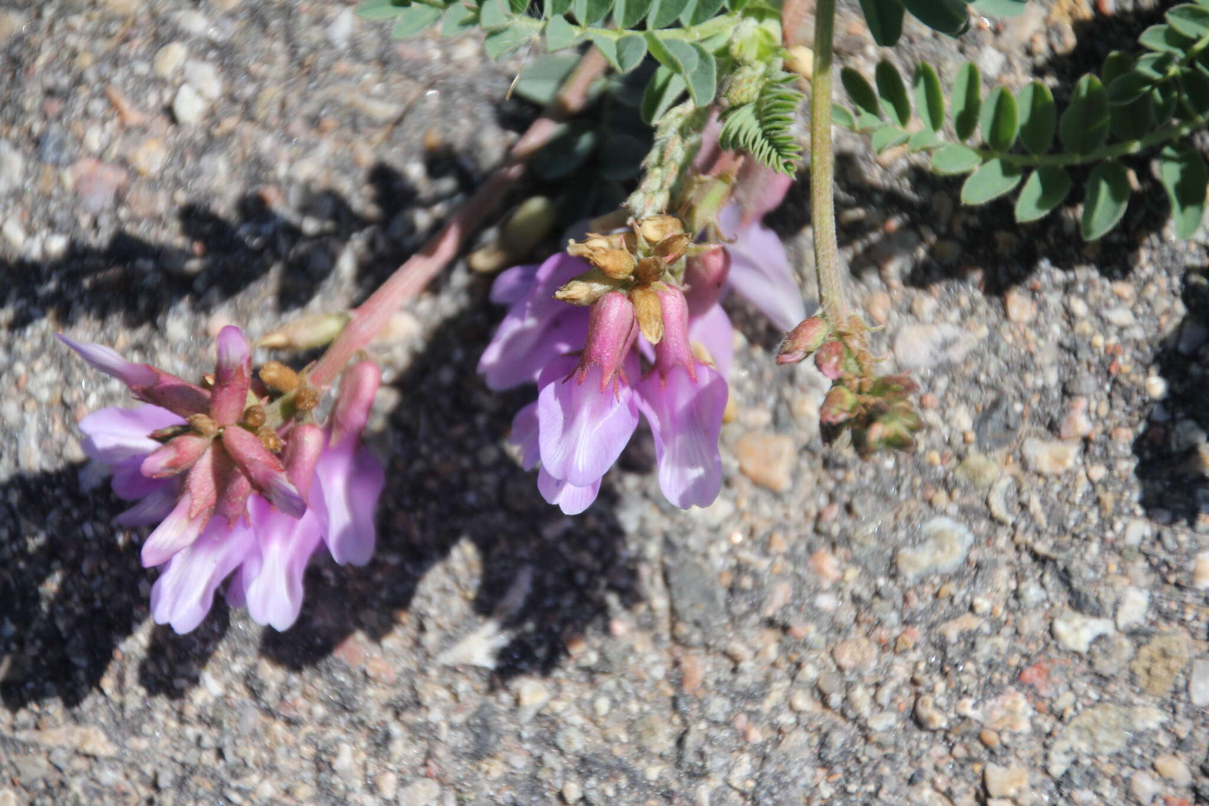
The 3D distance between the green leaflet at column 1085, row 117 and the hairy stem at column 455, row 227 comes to 8 cm.
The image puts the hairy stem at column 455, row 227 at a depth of 19 cm.
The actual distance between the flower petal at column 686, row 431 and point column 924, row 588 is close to 6 cm.
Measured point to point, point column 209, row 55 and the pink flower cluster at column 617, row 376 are 9 cm apart.
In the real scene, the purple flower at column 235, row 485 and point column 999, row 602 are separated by 10 cm, point to point.
